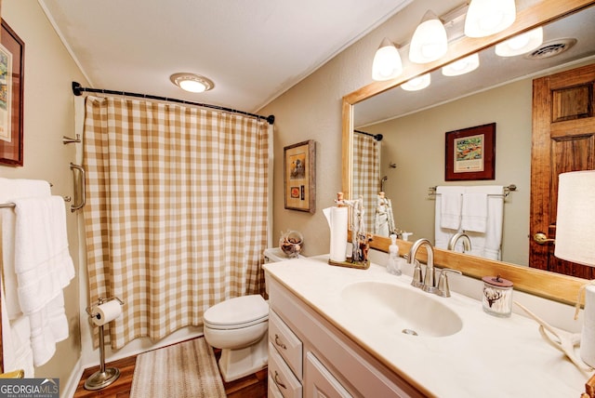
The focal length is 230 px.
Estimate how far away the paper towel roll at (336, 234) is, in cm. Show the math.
Edge pixels: (335, 206), (335, 262)
Physical size ≈ 30.7 cm
Size in the image = 262 - 206 = 56 px
Depth = focal length × physical size / size in the image = 230 × 30.7 / 56 = 126.1 cm
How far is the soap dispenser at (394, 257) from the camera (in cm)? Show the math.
Edge pixels: (396, 234), (392, 274)
Physical size ≈ 19.6 cm
Size in the image = √((396 - 392)² + (274 - 234)²) = 40 px
Depth = focal length × physical size / size in the image = 230 × 19.6 / 40 = 112.7 cm
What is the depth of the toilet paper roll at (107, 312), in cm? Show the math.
Edge pixels: (91, 319), (122, 304)
Physical size ≈ 22.9 cm
Size in the image = √((122 - 91)² + (319 - 304)²) = 34 px
Depth = focal length × physical size / size in the image = 230 × 22.9 / 34 = 154.9 cm
